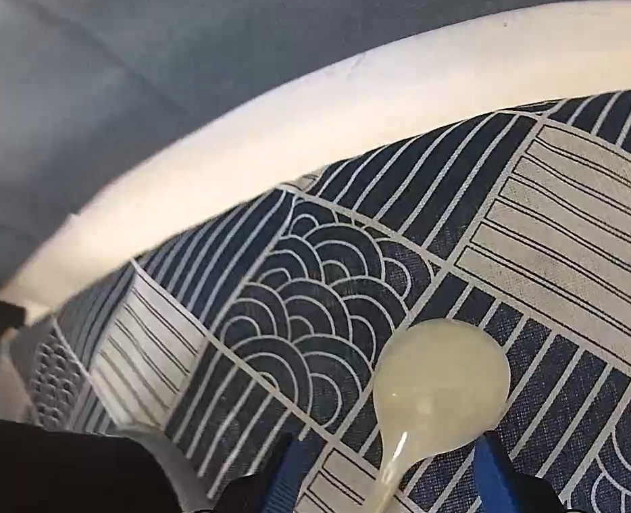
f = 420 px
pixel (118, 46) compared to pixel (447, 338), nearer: pixel (447, 338)
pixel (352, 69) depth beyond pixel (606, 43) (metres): 0.058
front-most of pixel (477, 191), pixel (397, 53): pixel (477, 191)
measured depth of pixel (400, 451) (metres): 0.116
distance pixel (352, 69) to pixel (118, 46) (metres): 0.120
